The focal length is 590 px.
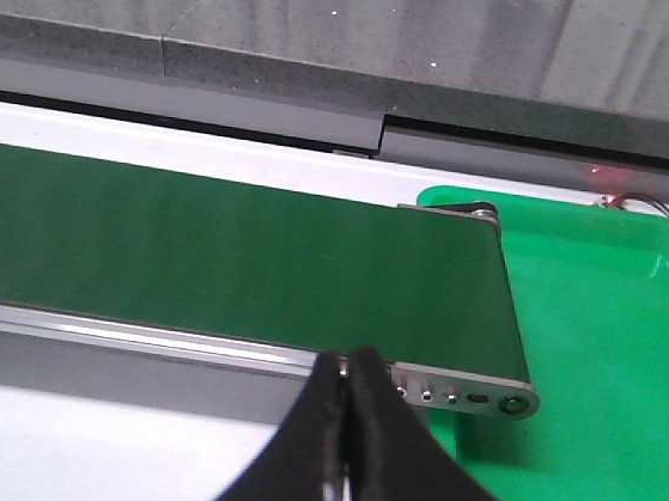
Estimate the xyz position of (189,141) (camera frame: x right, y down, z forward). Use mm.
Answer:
(-149, -112, 610)

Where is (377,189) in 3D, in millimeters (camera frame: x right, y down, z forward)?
(43, -61, 584)

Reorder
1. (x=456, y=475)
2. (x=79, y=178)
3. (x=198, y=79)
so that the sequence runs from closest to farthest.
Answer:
(x=456, y=475), (x=79, y=178), (x=198, y=79)

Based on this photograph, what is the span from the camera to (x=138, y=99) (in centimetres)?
60.8

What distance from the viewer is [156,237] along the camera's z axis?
14.81 inches

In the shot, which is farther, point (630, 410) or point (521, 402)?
point (630, 410)

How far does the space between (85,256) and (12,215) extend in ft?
0.20

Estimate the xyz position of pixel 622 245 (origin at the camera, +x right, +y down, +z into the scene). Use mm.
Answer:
(265, -5, 541)

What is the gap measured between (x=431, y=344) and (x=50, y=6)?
0.51 m

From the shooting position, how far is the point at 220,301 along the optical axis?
0.34 m

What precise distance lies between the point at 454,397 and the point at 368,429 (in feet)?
0.82

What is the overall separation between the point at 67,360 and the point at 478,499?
0.33 m

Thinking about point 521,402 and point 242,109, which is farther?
point 242,109

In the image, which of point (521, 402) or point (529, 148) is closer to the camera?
point (521, 402)

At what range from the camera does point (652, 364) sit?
43.7 centimetres

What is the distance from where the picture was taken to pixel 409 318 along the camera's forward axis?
34.7cm

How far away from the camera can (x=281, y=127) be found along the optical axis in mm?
614

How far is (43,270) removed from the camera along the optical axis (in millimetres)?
341

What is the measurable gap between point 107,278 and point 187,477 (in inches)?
4.75

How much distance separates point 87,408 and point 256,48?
0.36 meters

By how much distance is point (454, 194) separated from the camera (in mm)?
528

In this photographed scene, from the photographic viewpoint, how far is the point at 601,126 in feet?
1.87

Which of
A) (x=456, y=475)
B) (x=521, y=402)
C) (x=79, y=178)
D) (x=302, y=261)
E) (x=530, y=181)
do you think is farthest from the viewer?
(x=530, y=181)
